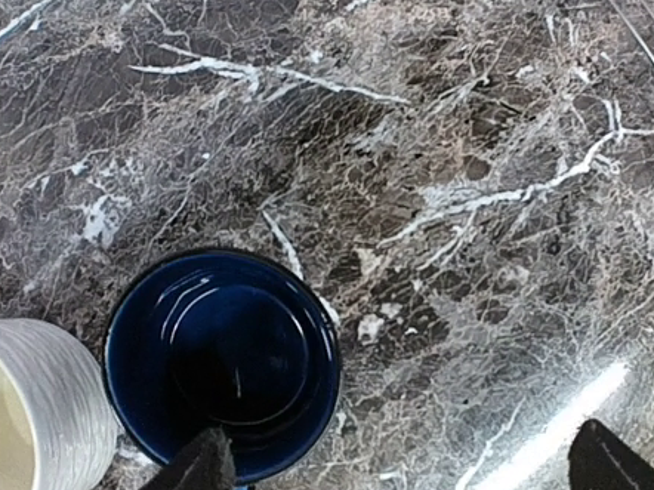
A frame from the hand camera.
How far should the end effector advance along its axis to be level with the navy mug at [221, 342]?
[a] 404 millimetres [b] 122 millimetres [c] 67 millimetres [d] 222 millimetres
b
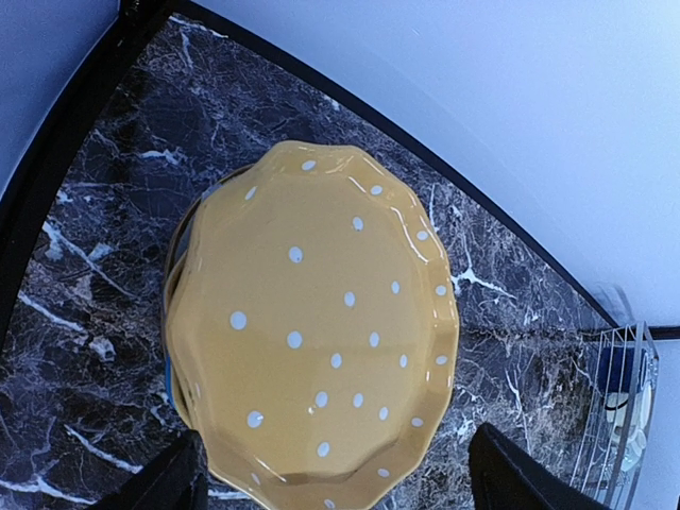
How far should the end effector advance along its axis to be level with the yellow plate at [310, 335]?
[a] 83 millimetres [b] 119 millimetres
a
